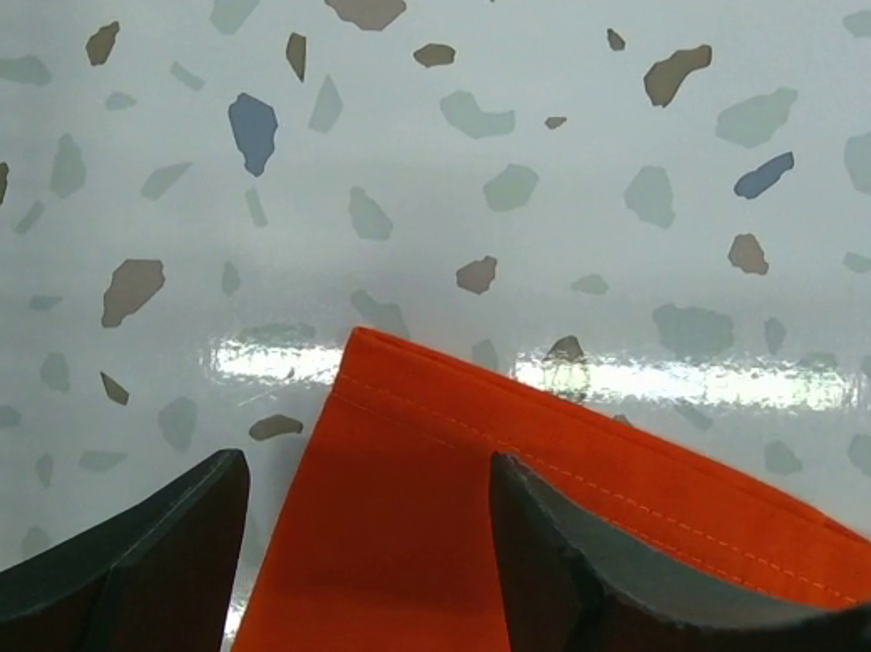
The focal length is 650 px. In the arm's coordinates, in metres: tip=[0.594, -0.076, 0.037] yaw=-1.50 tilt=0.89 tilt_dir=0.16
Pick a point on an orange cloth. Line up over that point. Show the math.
Orange cloth: at (375, 647)
Where the gripper would land: (376, 455)
Error right in the image ≈ 0.000 m
Error up in the image ≈ -0.049 m
Image right, in the arm's axes = (cos(yaw), sin(yaw)) = (cos(-1.50), sin(-1.50)) = (0.071, -0.997)
Image up, in the arm's axes = (-sin(yaw), cos(yaw)) = (0.997, 0.071)
Move = error right * image right + error up * image up = 0.000 * (0.071, -0.997) + (-0.049) * (0.997, 0.071) = (-0.049, -0.003) m
Target = tip + move = (0.594, -0.076) + (-0.049, -0.003) = (0.545, -0.079) m
Distance to move = sqrt((-0.049)^2 + (-0.003)^2) = 0.049 m
Already lined up (within 0.02 m)? 0.049 >= 0.02, so no
